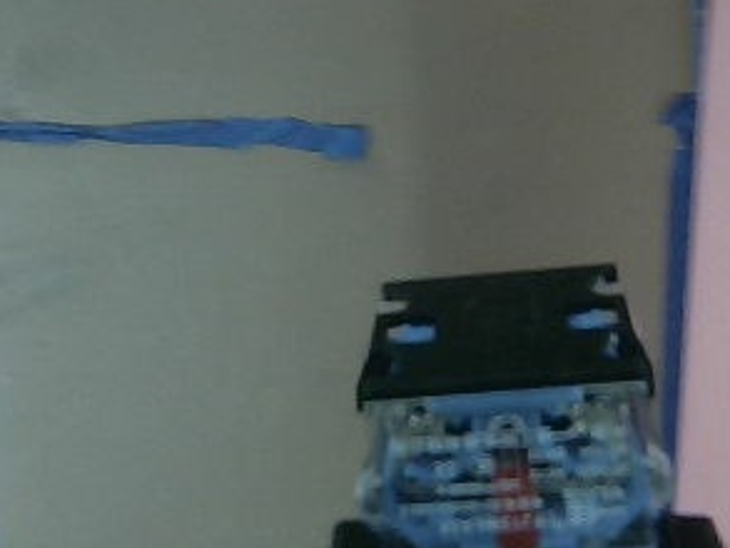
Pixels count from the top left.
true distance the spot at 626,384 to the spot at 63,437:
29.4 centimeters.
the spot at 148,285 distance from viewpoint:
38.0 centimeters.
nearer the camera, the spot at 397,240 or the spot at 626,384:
The spot at 626,384.
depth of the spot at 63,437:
40.0 centimeters.
